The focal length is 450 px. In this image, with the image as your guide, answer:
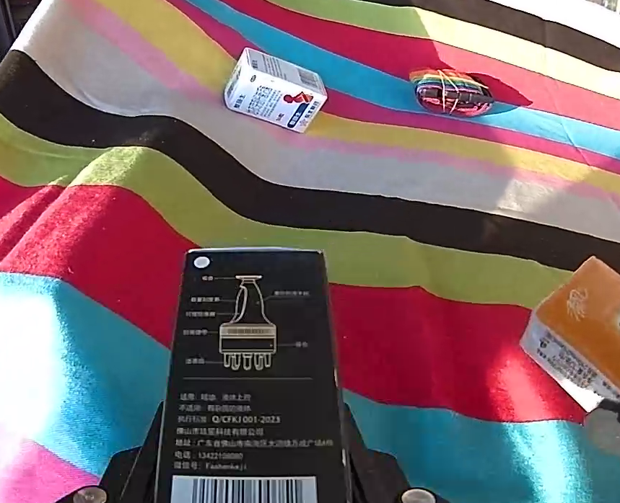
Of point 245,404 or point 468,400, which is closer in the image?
point 245,404

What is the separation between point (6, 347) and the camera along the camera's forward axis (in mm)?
140

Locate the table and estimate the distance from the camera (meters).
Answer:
[403, 217], 0.271 meters

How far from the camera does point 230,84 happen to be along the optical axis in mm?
331

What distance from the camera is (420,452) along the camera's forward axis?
6.01 inches

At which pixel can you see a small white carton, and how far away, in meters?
(276, 89), 0.323 meters

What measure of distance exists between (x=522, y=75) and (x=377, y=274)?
0.399 m

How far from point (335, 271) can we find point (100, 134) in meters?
0.166

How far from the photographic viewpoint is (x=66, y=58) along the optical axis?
25.5cm

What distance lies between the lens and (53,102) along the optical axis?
0.813 feet

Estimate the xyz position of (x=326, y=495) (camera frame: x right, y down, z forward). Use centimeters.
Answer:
(0.4, 4.6, 7.5)

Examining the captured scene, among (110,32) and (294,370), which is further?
(110,32)

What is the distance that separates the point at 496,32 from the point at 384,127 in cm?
24.8

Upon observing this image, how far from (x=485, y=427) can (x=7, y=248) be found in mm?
220

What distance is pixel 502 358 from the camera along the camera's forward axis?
0.188 meters

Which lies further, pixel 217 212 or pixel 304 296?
pixel 217 212

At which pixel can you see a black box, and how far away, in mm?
(251, 405), 87 mm

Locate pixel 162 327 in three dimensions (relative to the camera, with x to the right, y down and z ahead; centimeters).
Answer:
(-6.0, 3.1, 17.2)

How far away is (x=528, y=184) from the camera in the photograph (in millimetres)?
320

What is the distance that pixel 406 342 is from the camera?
0.195 metres
